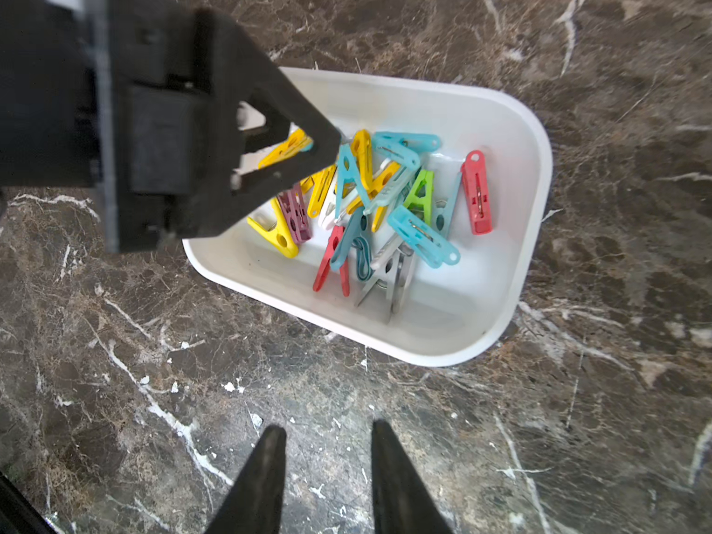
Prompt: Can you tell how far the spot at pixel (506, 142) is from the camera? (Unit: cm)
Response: 22

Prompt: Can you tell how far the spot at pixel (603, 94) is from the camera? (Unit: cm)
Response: 25

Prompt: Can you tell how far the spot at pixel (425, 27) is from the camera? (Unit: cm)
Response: 29

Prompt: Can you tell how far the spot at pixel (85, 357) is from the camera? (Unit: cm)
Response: 32

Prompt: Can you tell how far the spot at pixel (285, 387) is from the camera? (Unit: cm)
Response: 27

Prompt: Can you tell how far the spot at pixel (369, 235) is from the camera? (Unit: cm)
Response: 26

